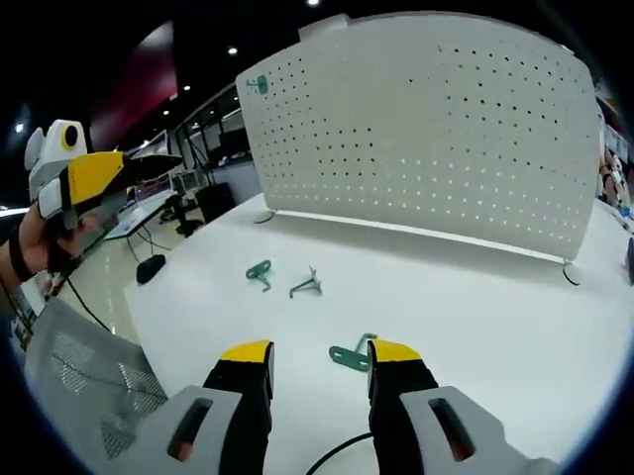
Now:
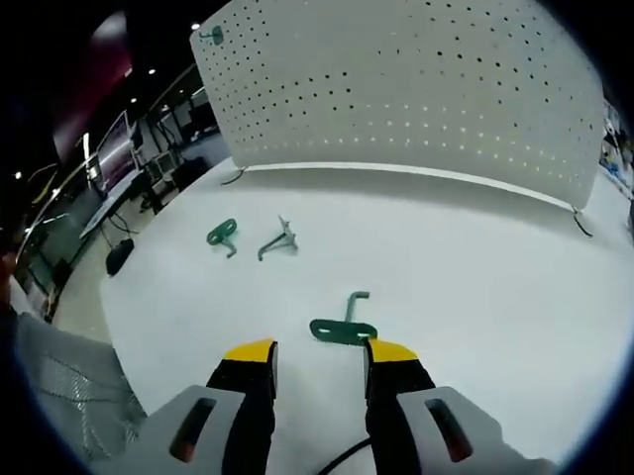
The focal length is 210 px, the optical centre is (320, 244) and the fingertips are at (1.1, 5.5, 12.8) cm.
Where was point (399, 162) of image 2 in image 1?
[416, 226]
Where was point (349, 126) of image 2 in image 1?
[373, 190]
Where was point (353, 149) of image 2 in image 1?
[375, 211]
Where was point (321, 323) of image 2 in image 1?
[336, 349]
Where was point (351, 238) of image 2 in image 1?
[366, 290]
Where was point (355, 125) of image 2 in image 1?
[378, 190]
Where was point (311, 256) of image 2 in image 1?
[333, 300]
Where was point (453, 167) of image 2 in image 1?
[460, 231]
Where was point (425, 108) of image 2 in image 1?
[439, 180]
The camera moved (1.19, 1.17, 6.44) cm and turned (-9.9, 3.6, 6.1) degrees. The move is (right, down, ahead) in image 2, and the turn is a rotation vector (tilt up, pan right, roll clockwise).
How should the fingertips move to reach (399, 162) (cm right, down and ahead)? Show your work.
Match in image 1: (416, 226)
Lens distortion: too large to triangulate
Estimated depth ~ 27.5 cm
Right of the camera ~ 11.6 cm
Down from the camera ~ -12.0 cm
From the fingertips = (right, down, depth) - fingertips = (11.6, -12.0, 27.5) - (1.1, 5.5, 12.8) = (10.5, -17.5, 14.7) cm
Between the fingers? no
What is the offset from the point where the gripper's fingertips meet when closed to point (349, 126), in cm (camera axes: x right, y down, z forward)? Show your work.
Match in image 1: (373, 190)
Lens distortion: too large to triangulate
Estimated depth ~ 26.8 cm
Right of the camera ~ 4.2 cm
Down from the camera ~ -17.2 cm
From the fingertips = (right, down, depth) - fingertips = (4.2, -17.2, 26.8) - (1.1, 5.5, 12.8) = (3.1, -22.7, 14.0) cm
Between the fingers? no
